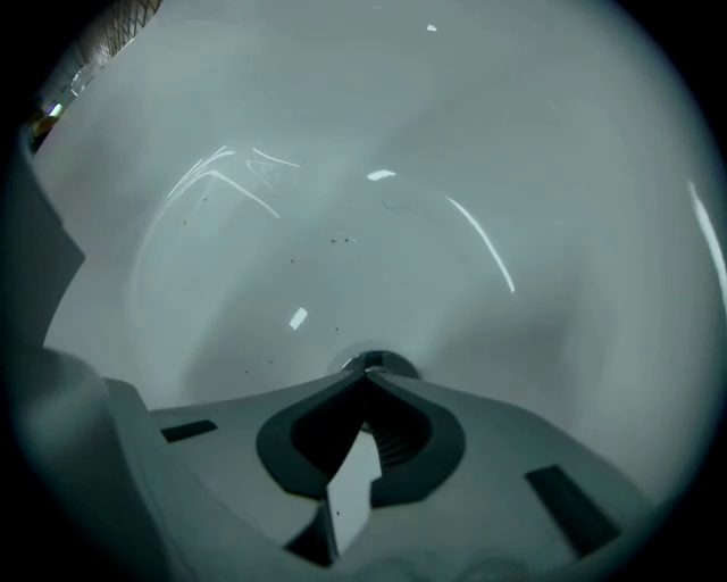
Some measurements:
Query: Can you tell how far the spot at pixel (369, 231) is from the camera?
(a) 14 cm
(b) 24 cm
Result: a
Query: Which of the spot at pixel (285, 189) and the spot at pixel (360, 298) is at the greater distance from the camera?
(a) the spot at pixel (360, 298)
(b) the spot at pixel (285, 189)
Result: b
Query: Give me the depth of the spot at pixel (275, 140).
(a) 9 cm
(b) 33 cm
(c) 18 cm
Result: c
Query: Checking: how far is the spot at pixel (400, 243) from my camera right now?
(a) 14 cm
(b) 8 cm
Result: a
